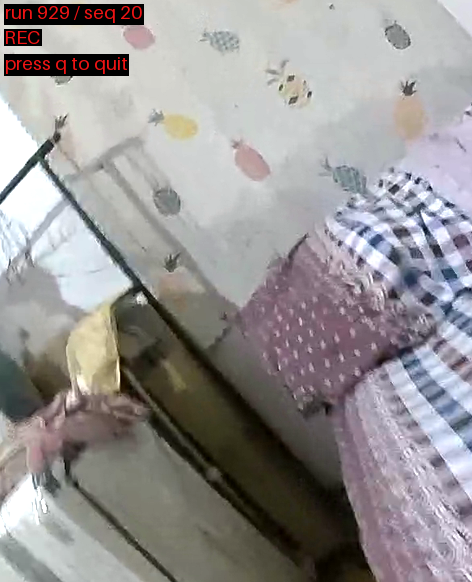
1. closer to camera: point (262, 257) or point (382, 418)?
point (382, 418)
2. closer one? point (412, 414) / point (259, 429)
point (412, 414)
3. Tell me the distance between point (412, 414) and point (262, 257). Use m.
0.93
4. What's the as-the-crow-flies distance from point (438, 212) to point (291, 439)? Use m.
0.75
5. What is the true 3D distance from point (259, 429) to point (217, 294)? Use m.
0.42
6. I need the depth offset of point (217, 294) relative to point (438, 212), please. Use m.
0.58
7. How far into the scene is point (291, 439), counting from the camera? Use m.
1.31
